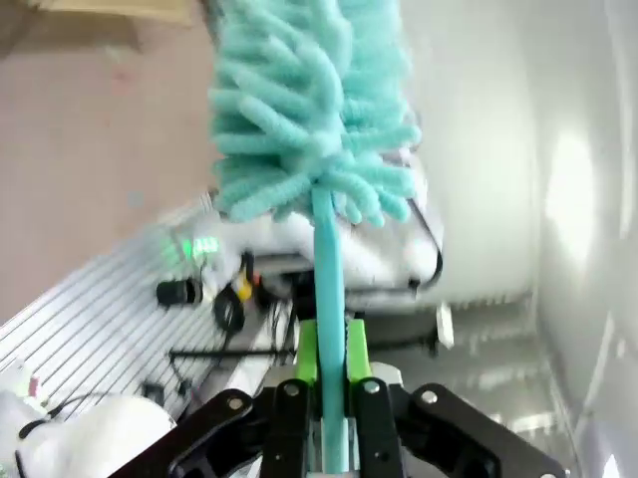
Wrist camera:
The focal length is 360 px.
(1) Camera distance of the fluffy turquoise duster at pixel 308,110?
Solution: About 4.5 in.
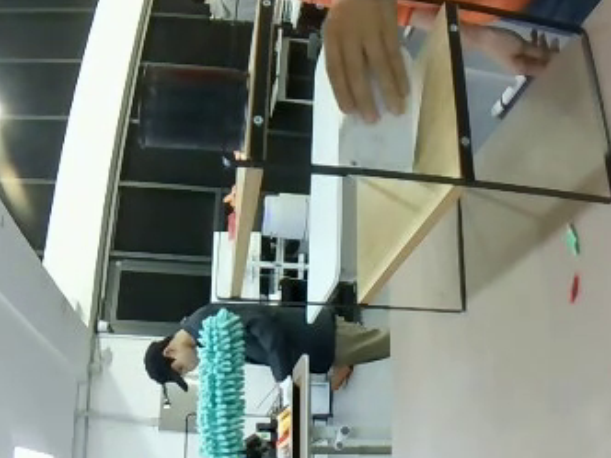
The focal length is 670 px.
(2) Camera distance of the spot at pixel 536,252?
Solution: About 28.2 in.
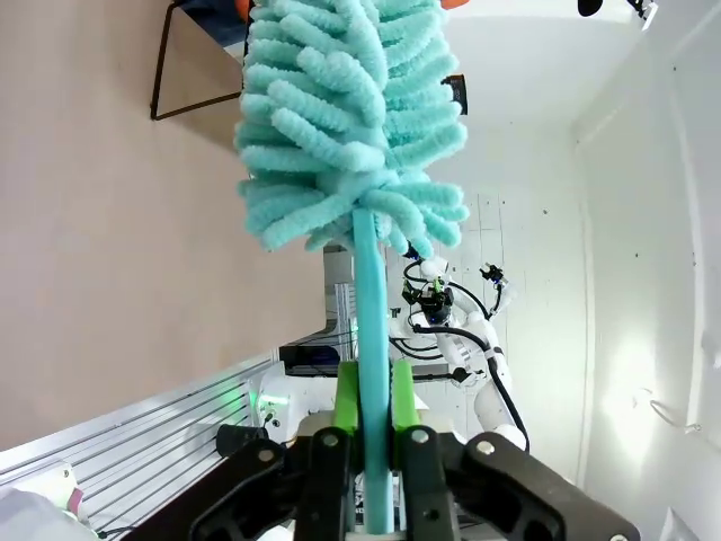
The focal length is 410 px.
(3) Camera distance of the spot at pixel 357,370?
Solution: About 5.3 in.
